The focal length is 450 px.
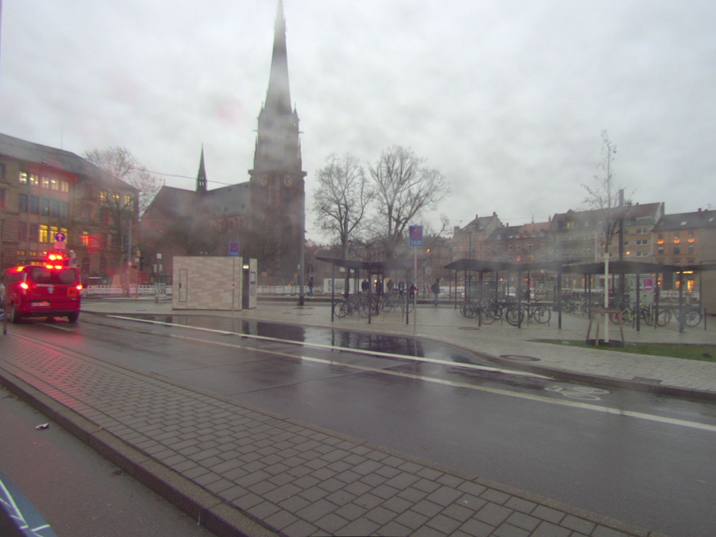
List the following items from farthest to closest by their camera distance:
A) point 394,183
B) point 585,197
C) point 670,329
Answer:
point 394,183 > point 670,329 > point 585,197

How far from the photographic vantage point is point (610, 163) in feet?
41.3

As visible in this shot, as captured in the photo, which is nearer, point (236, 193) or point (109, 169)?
point (236, 193)

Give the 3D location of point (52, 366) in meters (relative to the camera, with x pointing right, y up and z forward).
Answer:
(-4.76, -1.48, 6.96)

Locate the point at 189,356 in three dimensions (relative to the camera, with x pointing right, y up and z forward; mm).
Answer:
(-8724, -4413, 23057)

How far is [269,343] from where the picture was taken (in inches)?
461

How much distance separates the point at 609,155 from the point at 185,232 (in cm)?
7220

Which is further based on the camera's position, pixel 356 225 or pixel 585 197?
pixel 356 225

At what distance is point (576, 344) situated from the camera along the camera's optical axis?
12.8m

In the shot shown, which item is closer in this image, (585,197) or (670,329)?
(585,197)

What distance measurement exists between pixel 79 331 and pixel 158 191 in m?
59.9

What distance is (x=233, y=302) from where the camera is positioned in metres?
23.2

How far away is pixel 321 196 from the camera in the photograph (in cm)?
6385

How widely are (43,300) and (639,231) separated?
61.1ft

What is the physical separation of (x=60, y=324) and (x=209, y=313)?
25.1 feet

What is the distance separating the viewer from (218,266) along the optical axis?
23.4m

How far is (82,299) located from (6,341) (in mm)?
6657

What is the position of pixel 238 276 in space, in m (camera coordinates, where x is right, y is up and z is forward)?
(-6.22, -0.42, 23.23)

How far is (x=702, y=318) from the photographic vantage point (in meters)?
18.0

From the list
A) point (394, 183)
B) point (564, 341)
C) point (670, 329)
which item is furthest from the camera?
point (394, 183)

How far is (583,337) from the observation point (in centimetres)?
1492

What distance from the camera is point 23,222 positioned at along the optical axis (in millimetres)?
70359

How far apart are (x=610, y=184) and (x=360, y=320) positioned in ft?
35.3
